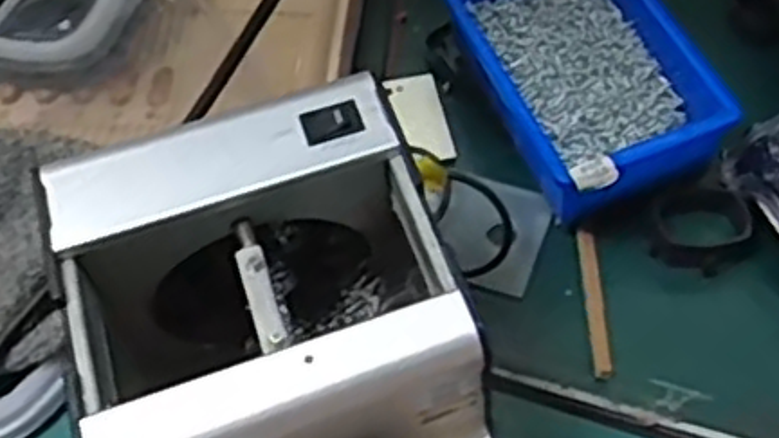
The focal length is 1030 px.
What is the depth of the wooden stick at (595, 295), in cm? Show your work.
Edge pixels: (583, 228), (605, 380)
Actual size ~ 7.3 cm
Size in pixels = sqrt((605 - 583)**2 + (380 - 228)**2) = 154 px
Distance = focal length * actual size / size in pixels = 1030 * 7.3 / 154 = 48.8 cm
